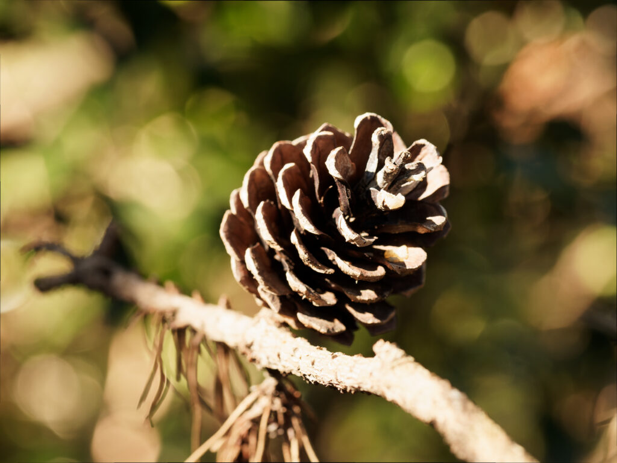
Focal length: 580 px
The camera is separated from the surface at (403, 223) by 112 millimetres.
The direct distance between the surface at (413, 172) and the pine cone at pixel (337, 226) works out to 18 millimetres.
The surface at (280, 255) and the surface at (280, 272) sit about 4 millimetres from each other.
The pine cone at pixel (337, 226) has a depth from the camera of 114 millimetres.
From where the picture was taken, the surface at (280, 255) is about 114 millimetres away.
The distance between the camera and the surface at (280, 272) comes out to 116 millimetres.
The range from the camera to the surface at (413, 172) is 109 millimetres.
